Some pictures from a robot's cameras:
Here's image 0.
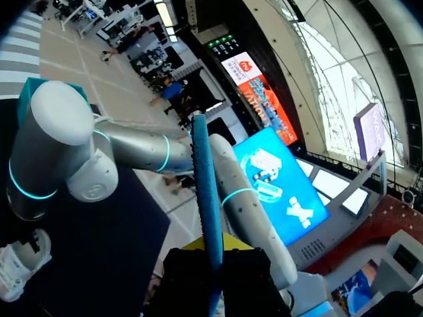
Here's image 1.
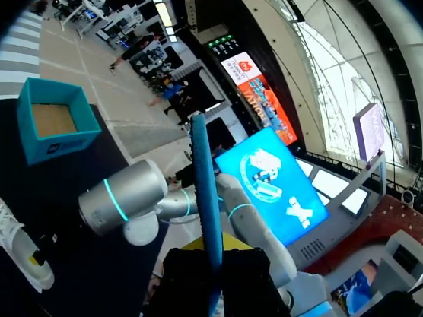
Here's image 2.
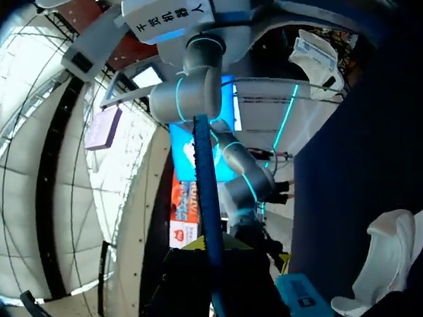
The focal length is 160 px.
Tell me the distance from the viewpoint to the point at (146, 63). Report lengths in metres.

2.29

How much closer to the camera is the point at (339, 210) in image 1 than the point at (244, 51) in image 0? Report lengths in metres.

4.61

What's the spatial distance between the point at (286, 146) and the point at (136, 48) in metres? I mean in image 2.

4.17

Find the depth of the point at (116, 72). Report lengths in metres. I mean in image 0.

3.62

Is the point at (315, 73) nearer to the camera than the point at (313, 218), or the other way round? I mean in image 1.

point at (313, 218)

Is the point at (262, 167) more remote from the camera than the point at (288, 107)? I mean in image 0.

nope

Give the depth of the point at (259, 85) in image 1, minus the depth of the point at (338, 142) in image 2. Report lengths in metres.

6.45

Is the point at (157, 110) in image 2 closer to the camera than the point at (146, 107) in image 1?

yep

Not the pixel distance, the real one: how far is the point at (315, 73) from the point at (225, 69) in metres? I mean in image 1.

4.09

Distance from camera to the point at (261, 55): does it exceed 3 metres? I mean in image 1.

yep

